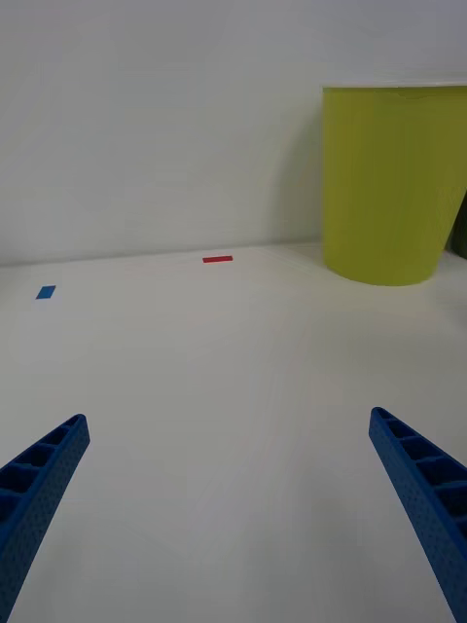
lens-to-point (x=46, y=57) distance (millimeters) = 457
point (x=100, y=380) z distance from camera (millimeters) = 348
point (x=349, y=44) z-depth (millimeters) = 495
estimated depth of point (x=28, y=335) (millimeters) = 417
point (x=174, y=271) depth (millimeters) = 556
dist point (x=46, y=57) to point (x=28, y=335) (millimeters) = 335
